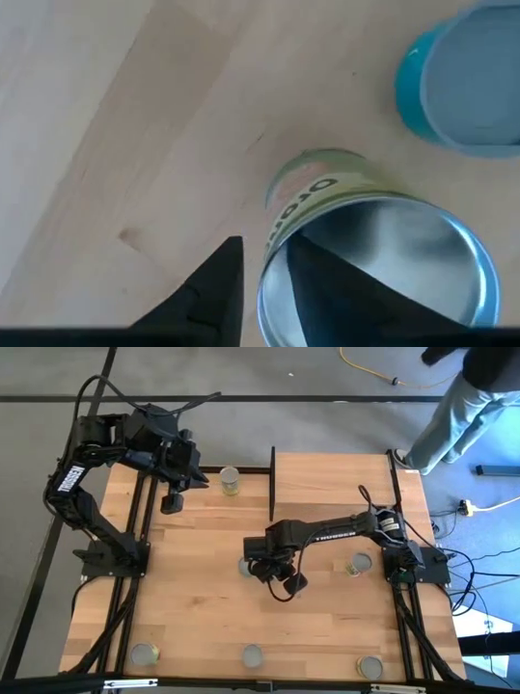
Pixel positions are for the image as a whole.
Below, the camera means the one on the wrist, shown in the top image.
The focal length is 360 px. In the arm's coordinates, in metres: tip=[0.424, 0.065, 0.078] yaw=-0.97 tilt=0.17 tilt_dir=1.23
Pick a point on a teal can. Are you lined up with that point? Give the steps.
Teal can: at (488, 82)
Spot straight below the gripper: (263, 256)
Error right in the image ≈ 0.091 m
Error up in the image ≈ 0.057 m
Image right, in the arm's axes = (cos(yaw), sin(yaw)) = (cos(-0.97), sin(-0.97)) = (0.565, -0.825)
Image up, in the arm's axes = (-sin(yaw), cos(yaw)) = (0.825, 0.565)
Move = error right × image right + error up × image up = 0.091 × (0.565, -0.825) + 0.057 × (0.825, 0.565) = (0.098, -0.043) m
Goal = tip + move = (0.424, 0.065) + (0.098, -0.043) = (0.522, 0.022) m
Length of the move = √(0.098² + (-0.043)²) = 0.107 m
Lined up (within 0.02 m)? 0.107 ≥ 0.02, so no
